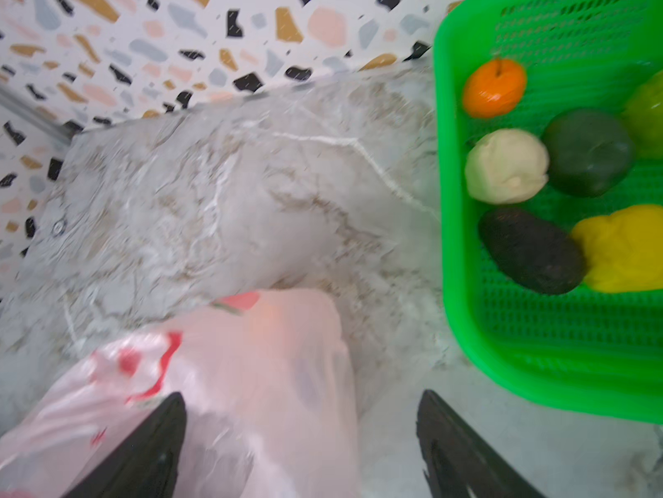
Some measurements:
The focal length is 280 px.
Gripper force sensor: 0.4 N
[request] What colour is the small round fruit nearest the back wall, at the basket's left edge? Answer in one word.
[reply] Orange
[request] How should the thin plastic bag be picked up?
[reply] Pinch a fold of it gently and lift slowly so it doesn't tear.
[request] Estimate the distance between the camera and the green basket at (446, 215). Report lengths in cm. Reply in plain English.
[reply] The estimated depth of the green basket at (446, 215) from the camera is 24.6cm.
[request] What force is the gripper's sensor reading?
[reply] The gripper's force sensor reads 0.4 N.
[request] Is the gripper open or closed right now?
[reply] The gripper is open, with its two fingers apart.
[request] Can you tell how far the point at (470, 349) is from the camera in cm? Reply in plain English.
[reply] By my estimate, the point at (470, 349) is 21.6cm from the camera.
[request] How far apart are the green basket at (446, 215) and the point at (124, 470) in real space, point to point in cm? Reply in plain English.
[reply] From the green basket at (446, 215) to the point at (124, 470) it is 24.6cm.
